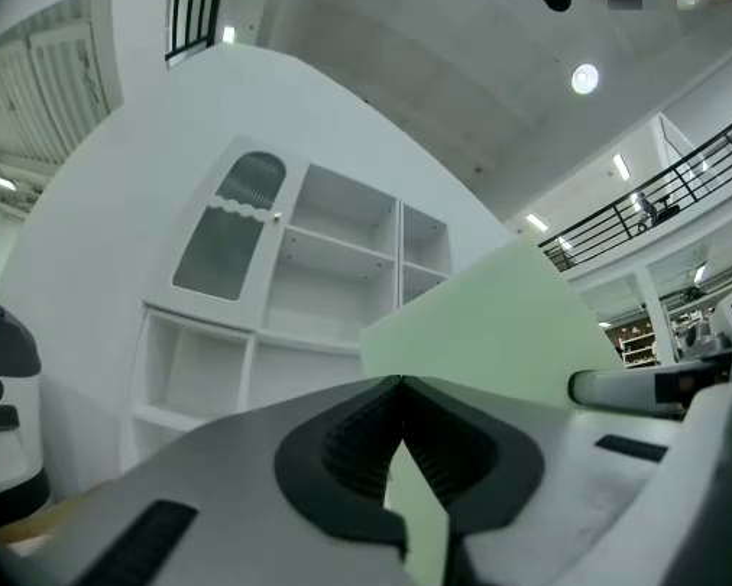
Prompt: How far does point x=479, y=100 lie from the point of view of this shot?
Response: 9.8 ft.

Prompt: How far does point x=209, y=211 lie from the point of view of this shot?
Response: 1.8 ft.

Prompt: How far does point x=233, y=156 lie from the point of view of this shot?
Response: 2.0 ft.

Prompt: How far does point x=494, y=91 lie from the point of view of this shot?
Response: 9.0 ft.

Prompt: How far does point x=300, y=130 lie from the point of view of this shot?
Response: 3.8 ft.

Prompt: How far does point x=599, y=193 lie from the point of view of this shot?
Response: 10.8 ft.

